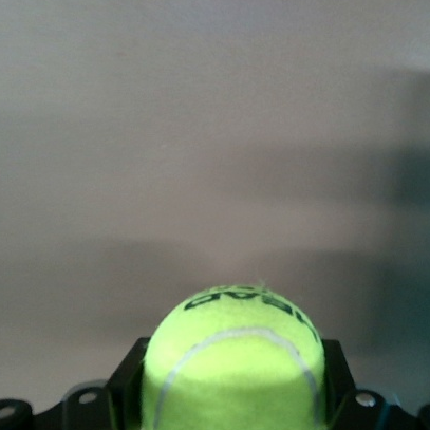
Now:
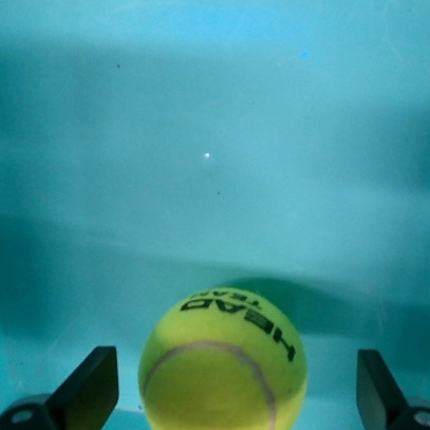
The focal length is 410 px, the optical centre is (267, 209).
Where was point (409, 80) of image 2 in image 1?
out of view
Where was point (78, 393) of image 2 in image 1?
on the gripper
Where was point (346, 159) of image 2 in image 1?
out of view
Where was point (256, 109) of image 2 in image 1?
out of view
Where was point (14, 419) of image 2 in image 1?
on the gripper
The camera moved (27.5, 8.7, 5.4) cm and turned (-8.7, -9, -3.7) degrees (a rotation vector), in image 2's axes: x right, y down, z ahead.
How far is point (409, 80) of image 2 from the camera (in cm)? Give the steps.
Match in image 1: out of view, so can't triangulate
Depth by eye ≈ 14.2 cm
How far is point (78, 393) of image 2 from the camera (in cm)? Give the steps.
Match in image 1: it moves with the camera, so can't triangulate
Depth by eye ≈ 11.9 cm
